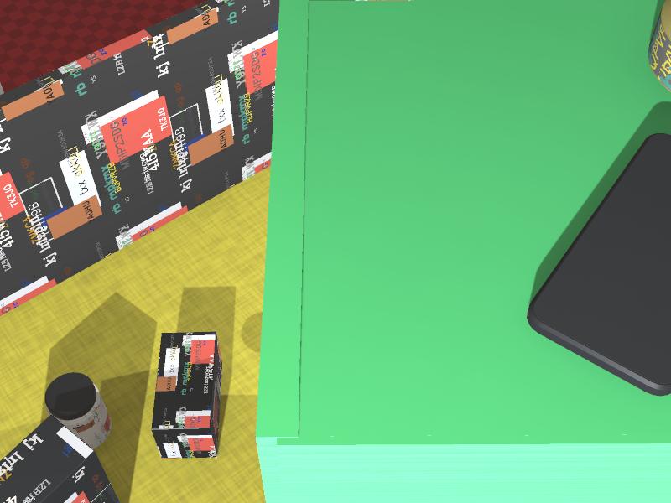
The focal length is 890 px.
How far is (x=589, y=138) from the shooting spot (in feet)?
1.56

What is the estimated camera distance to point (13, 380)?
115.8 centimetres

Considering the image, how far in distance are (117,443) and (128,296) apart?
0.22 m

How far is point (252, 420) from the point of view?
3.681 feet

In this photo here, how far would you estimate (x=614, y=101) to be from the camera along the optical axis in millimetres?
493

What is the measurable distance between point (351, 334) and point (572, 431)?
103mm

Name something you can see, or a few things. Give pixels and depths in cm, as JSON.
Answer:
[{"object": "box", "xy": [188, 396], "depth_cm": 105.5}, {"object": "jar", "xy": [79, 407], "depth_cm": 102.7}]

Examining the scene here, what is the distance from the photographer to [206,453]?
1.08 metres

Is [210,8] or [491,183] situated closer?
[491,183]

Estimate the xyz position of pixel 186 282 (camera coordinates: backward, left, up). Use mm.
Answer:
(-1254, 209, -43)

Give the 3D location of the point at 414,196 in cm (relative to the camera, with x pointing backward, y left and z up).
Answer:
(-45.1, -4.0, 2.8)

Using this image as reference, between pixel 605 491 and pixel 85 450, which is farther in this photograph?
pixel 85 450

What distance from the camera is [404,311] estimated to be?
408 mm

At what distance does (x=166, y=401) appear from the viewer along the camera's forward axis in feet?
3.45

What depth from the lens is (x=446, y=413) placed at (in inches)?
14.79

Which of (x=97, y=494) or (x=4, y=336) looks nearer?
(x=97, y=494)

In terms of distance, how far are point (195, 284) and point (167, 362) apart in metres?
0.19

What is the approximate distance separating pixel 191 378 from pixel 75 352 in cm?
20.8
